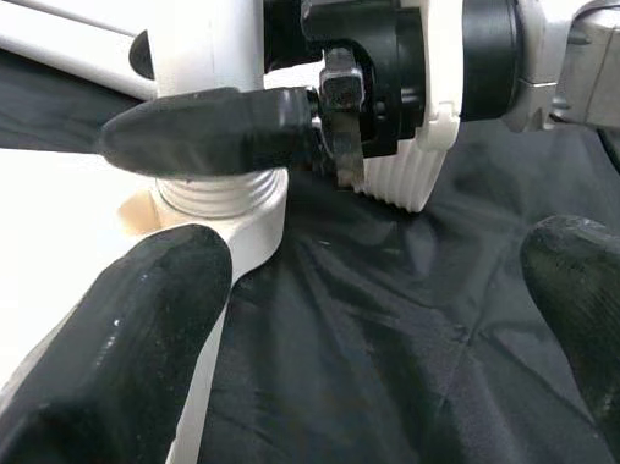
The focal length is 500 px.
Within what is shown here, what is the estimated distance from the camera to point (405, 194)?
254mm

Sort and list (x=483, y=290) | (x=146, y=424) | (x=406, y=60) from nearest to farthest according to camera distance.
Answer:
(x=146, y=424) → (x=406, y=60) → (x=483, y=290)

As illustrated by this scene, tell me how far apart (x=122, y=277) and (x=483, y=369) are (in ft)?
0.57

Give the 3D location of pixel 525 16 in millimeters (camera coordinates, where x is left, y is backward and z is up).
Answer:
(-65, -146, 65)

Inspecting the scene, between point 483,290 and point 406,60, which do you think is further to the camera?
point 483,290

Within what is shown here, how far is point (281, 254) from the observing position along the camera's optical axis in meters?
0.25

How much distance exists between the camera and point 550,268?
8.8cm

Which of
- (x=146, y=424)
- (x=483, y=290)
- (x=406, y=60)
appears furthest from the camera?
(x=483, y=290)

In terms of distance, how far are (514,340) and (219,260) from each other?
0.16 metres

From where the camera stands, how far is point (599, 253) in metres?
0.08

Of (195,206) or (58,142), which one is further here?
(58,142)

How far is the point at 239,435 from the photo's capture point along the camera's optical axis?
187mm

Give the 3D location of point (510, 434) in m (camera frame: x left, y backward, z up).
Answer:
(-0.075, -0.188, -0.076)

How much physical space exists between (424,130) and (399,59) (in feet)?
0.08

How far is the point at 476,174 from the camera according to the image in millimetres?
292

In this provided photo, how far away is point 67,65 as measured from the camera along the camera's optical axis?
311 mm

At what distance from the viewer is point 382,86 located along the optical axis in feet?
0.48

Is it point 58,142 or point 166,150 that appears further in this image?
point 58,142

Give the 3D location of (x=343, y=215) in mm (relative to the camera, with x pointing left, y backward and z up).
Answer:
(-17, -266, 9)

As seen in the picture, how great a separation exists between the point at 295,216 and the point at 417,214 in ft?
0.21

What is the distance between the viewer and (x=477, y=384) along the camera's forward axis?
0.20 meters

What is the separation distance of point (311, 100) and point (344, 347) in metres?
0.11

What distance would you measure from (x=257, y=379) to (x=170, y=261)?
13.4cm
